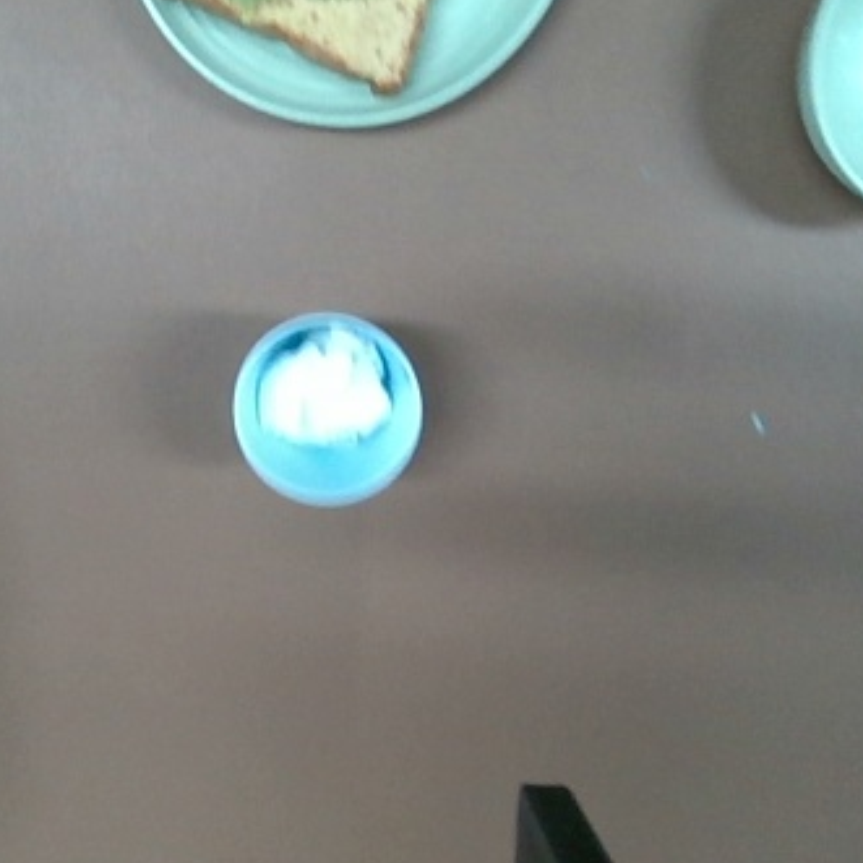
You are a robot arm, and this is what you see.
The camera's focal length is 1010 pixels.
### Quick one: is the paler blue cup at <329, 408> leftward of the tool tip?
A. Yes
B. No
B.

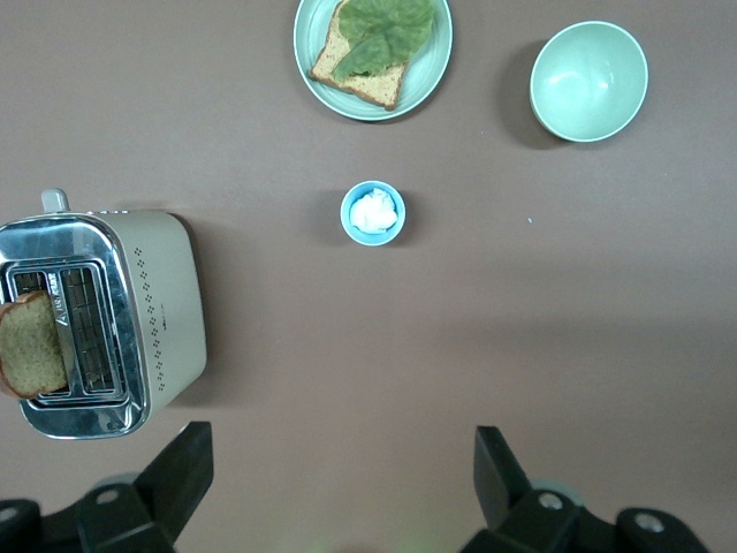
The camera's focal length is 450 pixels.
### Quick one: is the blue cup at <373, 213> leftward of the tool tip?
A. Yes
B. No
B.

